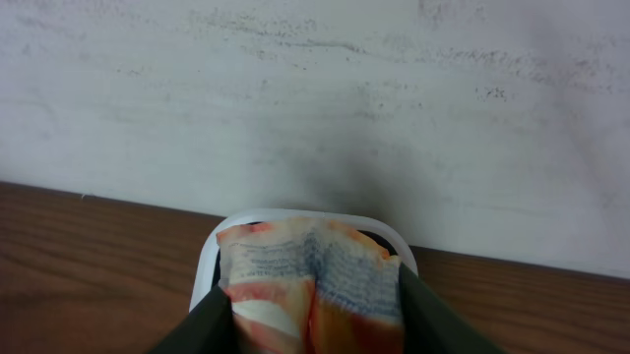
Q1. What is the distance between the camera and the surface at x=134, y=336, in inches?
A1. The camera is 7.1 in from the surface at x=134, y=336.

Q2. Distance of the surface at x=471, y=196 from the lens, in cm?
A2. It's about 18.1 cm away.

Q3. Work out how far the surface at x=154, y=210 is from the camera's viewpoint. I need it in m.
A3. Looks like 0.238 m.

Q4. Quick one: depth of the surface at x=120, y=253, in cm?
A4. The surface at x=120, y=253 sits about 21.4 cm away.

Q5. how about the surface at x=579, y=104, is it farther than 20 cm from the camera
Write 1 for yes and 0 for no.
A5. 0

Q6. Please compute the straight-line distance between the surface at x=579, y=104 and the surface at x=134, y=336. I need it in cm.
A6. Looks like 25.0 cm.

